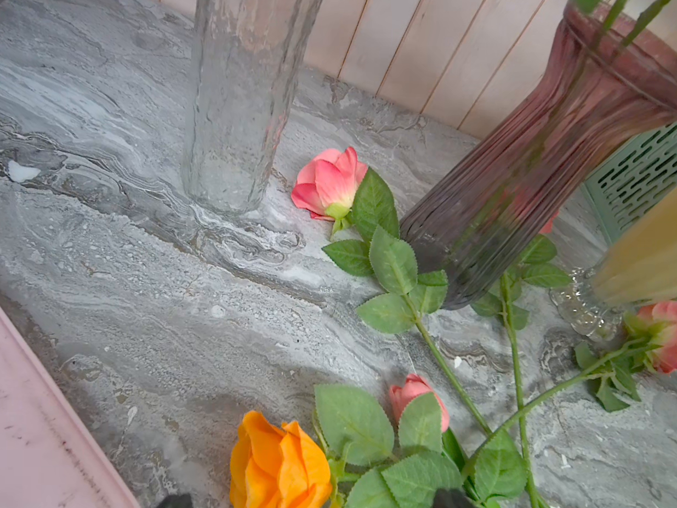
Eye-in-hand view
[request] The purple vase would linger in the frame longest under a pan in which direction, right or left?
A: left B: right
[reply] B
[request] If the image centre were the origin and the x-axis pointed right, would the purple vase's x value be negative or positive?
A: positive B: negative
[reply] A
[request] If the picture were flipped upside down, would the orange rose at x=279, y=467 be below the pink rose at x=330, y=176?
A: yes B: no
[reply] B
